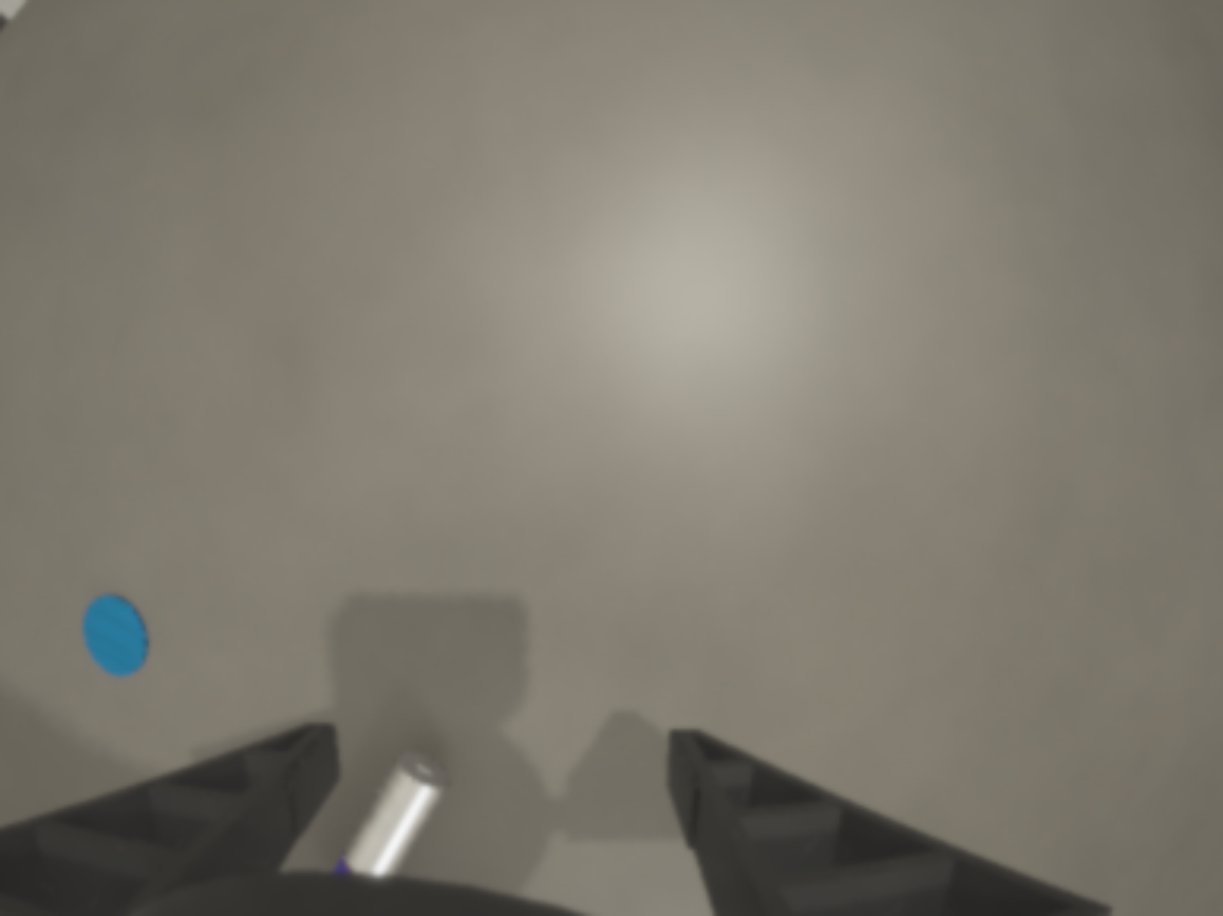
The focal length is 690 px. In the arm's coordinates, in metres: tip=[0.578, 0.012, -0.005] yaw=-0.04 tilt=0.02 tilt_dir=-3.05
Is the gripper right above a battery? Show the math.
Battery: pixel (397, 816)
Spot straight below the gripper: (518, 685)
Gap right in the picture ≈ -0.027 m
Gap up in the picture ≈ -0.029 m
Picture right, in the arm's axes = (cos(yaw), sin(yaw)) = (cos(-0.04), sin(-0.04)) = (0.999, -0.040)
Picture up, in the arm's axes = (-sin(yaw), cos(yaw)) = (0.040, 0.999)
Move = gap right * picture right + gap up * picture up = -0.027 * (0.999, -0.040) + (-0.029) * (0.040, 0.999) = (-0.028, -0.028) m
Goal = tip + move = (0.578, 0.012) + (-0.028, -0.028) = (0.550, -0.016) m
Distance to move = sqrt((-0.028)^2 + (-0.028)^2) = 0.040 m
Lined up (within 0.02 m)? 0.040 >= 0.02, so no
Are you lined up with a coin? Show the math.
Coin: pixel (115, 635)
Spot straight below the gripper: (518, 685)
Gap right in the picture ≈ -0.109 m
Gap up in the picture ≈ 0.007 m
Picture right, in the arm's axes = (cos(yaw), sin(yaw)) = (cos(-0.04), sin(-0.04)) = (0.999, -0.040)
Picture up, in the arm's axes = (-sin(yaw), cos(yaw)) = (0.040, 0.999)
Move = gap right * picture right + gap up * picture up = -0.109 * (0.999, -0.040) + 0.007 * (0.040, 0.999) = (-0.109, 0.011) m
Goal = tip + move = (0.578, 0.012) + (-0.109, 0.011) = (0.469, 0.023) m
Distance to move = sqrt((-0.109)^2 + 0.011^2) = 0.110 m
Lined up (within 0.02 m)? 0.110 >= 0.02, so no
